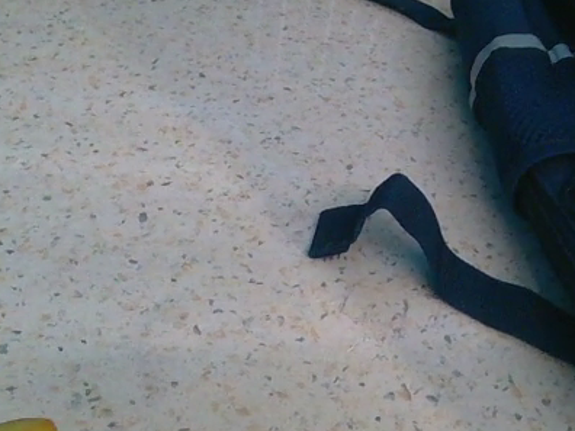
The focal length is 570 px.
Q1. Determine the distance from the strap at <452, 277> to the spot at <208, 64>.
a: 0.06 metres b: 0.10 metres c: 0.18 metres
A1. c

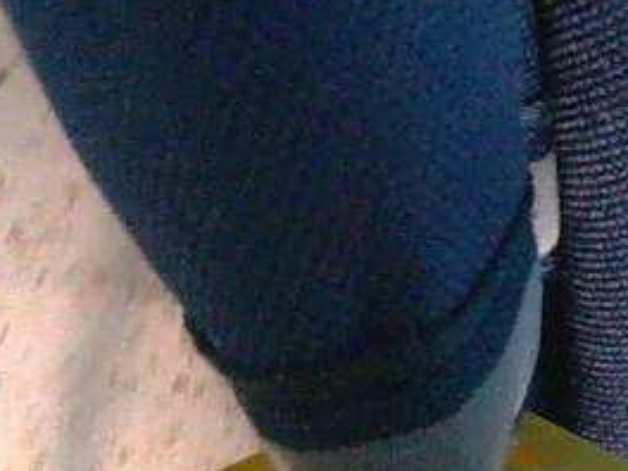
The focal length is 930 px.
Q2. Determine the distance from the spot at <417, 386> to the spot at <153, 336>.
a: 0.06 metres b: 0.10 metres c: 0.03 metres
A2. b

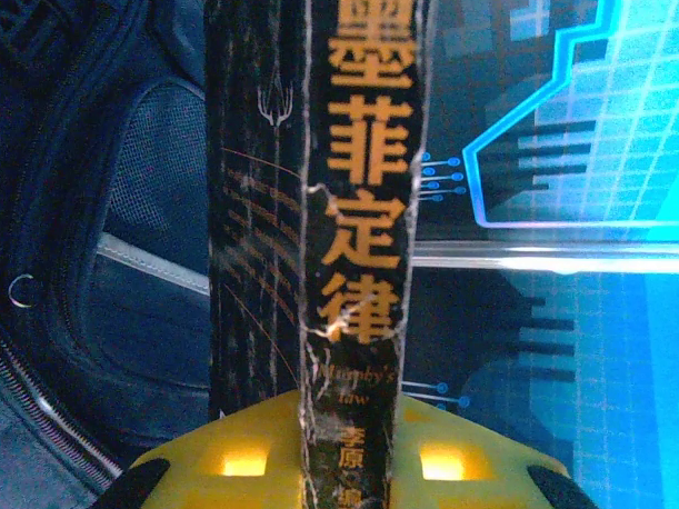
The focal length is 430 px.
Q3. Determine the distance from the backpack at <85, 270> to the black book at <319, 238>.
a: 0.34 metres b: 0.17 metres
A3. b

